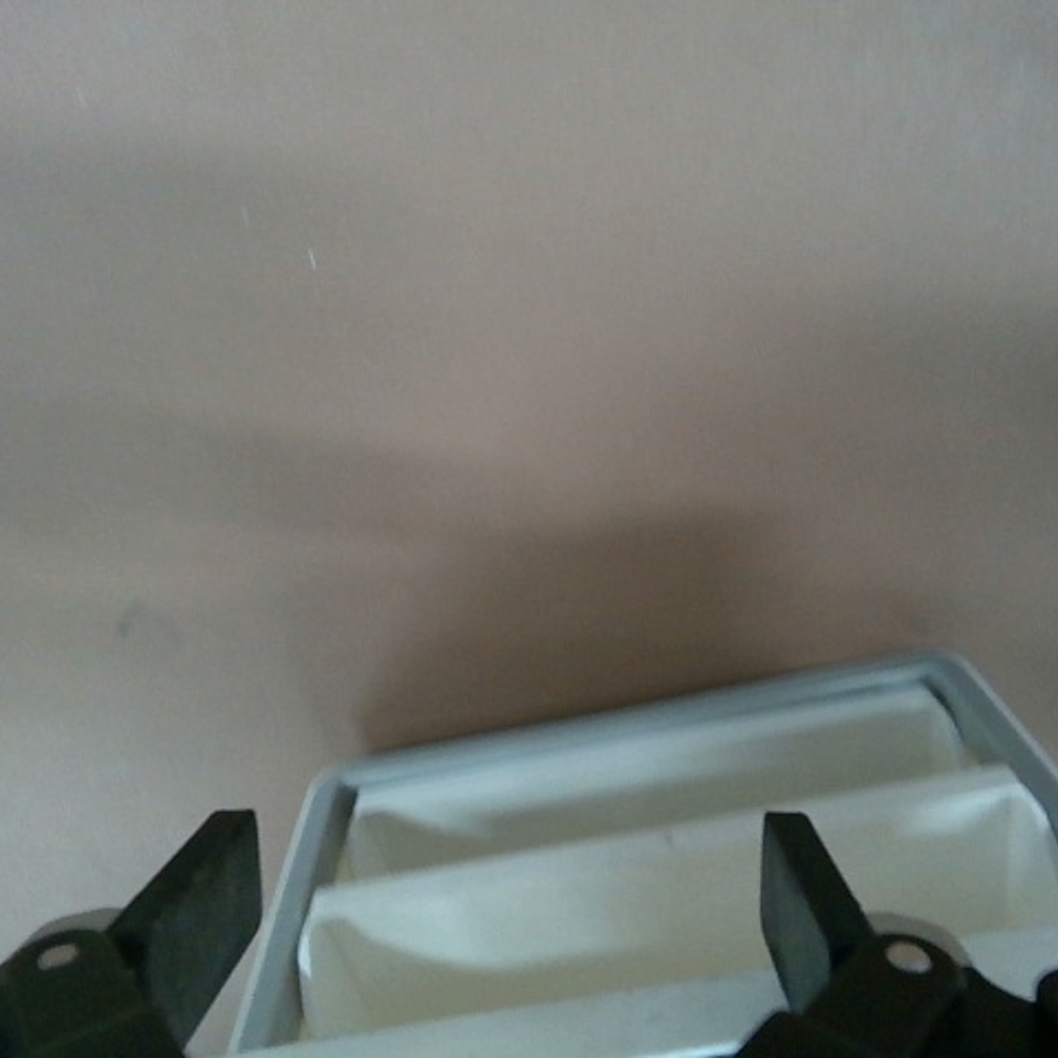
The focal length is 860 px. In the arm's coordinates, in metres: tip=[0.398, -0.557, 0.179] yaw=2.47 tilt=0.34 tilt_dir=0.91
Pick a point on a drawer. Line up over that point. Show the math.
Drawer: pixel (691, 884)
Going straight down, the gripper lands at: (534, 499)
Error right in the image ≈ 0.053 m
Error up in the image ≈ -0.109 m
Image right, in the arm's axes = (cos(yaw), sin(yaw)) = (cos(2.47), sin(2.47)) = (-0.783, 0.622)
Image up, in the arm's axes = (-sin(yaw), cos(yaw)) = (-0.622, -0.783)
Move = error right · image right + error up · image up = 0.053 · (-0.783, 0.622) + (-0.109) · (-0.622, -0.783) = (0.026, 0.118) m
Goal = tip + move = (0.398, -0.557) + (0.026, 0.118) = (0.424, -0.439) m
Length of the move = √(0.026² + 0.118²) = 0.121 m
Already lined up (within 0.02 m)? 0.121 ≥ 0.02, so no
